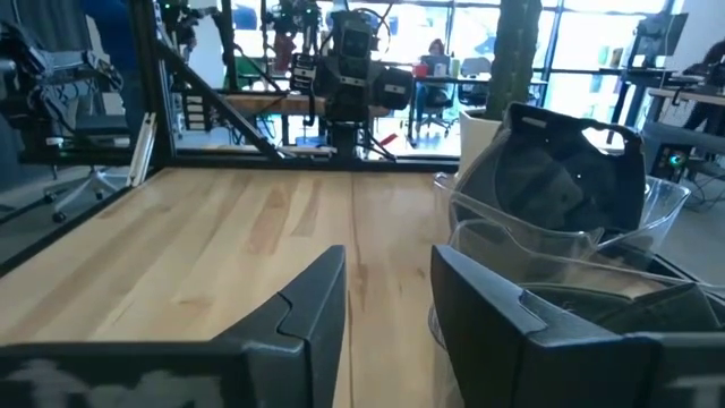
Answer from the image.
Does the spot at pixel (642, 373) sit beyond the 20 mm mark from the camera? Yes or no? yes
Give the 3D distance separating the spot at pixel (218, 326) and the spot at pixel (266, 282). About 75 mm apart.
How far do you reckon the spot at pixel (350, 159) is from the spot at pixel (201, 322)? Roughly 489 mm.
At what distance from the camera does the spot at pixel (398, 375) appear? I'd say 286 mm.
